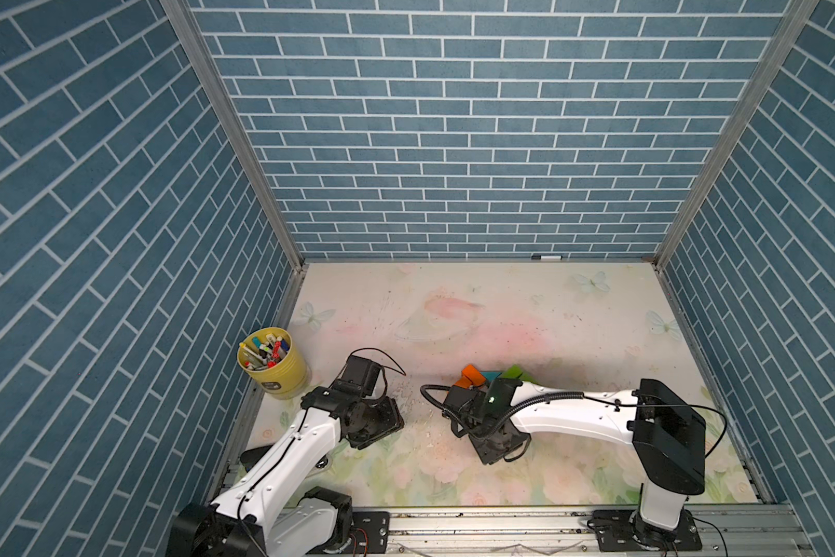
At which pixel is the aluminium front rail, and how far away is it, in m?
(548, 553), 0.735 m
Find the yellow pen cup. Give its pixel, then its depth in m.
(270, 356), 0.900 m
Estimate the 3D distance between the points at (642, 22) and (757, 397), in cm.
84.6
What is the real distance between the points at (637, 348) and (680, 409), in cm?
57.7
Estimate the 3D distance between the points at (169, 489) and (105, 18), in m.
0.814
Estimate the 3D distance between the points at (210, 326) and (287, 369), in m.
0.198
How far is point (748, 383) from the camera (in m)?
0.897
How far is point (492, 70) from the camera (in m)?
0.832
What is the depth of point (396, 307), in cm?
112.0
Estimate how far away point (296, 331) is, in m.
1.062
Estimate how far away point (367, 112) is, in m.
0.905
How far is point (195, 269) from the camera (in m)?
0.803
